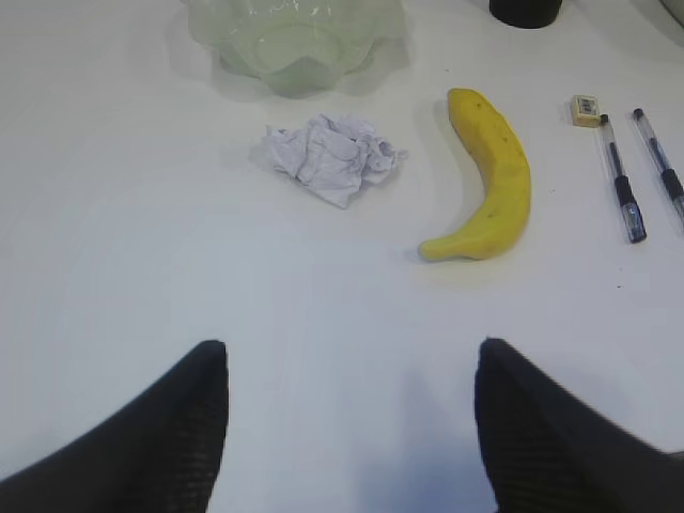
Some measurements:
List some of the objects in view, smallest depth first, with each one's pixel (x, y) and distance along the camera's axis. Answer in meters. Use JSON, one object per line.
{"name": "yellow banana", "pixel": [502, 217], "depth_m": 0.390}
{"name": "crumpled white paper", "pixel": [332, 158], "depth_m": 0.430}
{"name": "black pen", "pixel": [632, 216], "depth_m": 0.431}
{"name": "small wooden cube", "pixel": [586, 112], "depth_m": 0.499}
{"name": "green glass bowl", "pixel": [294, 46], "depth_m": 0.565}

